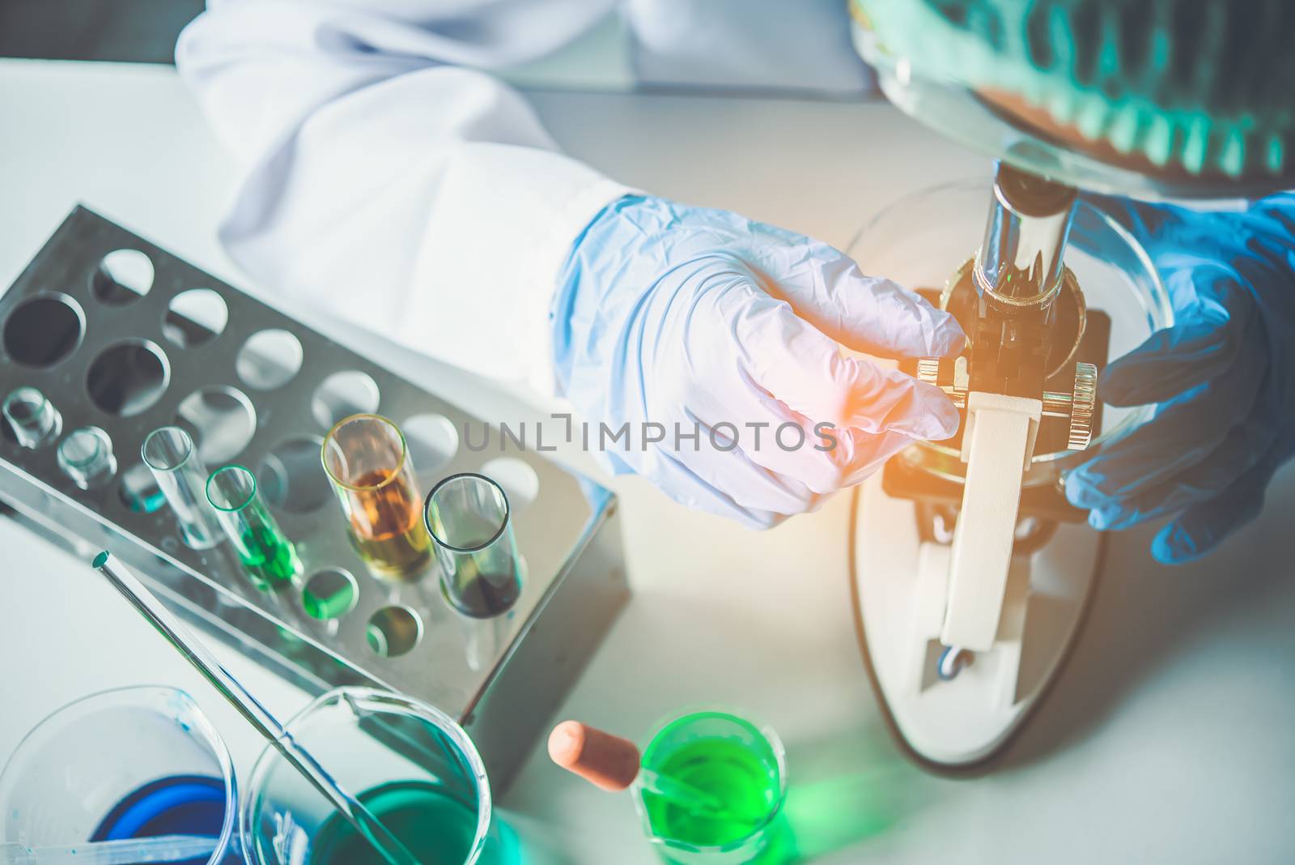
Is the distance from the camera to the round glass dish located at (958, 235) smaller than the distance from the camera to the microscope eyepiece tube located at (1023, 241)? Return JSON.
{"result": false}

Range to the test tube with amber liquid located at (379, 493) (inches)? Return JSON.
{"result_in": 22.6}

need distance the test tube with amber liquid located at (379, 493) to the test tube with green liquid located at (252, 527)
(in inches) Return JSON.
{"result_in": 1.9}

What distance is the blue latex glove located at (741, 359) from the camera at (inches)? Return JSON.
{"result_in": 22.3}

